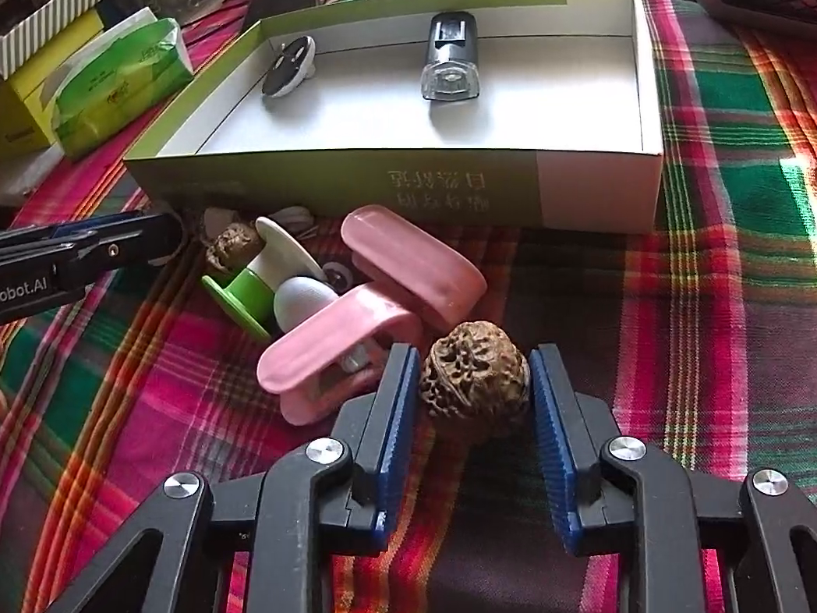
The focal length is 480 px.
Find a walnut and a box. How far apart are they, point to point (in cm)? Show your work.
Walnut: pixel (474, 377), depth ≈ 10.7 cm
Box: pixel (535, 170), depth ≈ 14.4 cm
Gap across the image ≈ 5.6 cm
Depth gap = 14.4 − 10.7 = 3.7 cm
Total distance = √(gap across the image² + depth gap²) = √(5.6² + 3.7²) = 6.7 cm
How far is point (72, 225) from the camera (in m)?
0.168
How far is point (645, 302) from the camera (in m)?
0.139
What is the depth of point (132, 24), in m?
0.295
